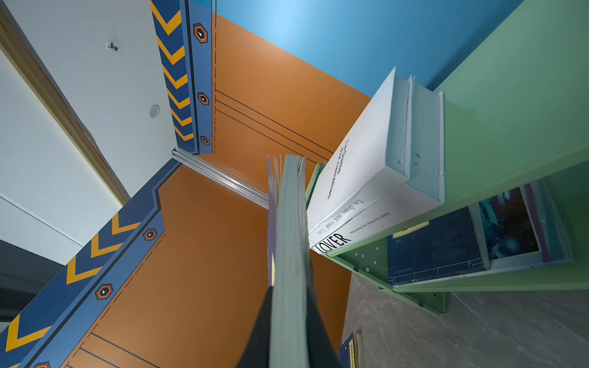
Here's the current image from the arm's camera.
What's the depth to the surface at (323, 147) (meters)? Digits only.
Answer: 0.672
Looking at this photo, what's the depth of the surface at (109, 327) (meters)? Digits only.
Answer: 0.626
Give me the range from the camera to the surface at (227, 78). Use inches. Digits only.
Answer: 24.4
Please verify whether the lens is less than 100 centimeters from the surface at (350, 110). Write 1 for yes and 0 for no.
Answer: 1
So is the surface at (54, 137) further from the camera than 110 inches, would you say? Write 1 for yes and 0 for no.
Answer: 0
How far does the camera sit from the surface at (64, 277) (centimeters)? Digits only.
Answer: 65.4
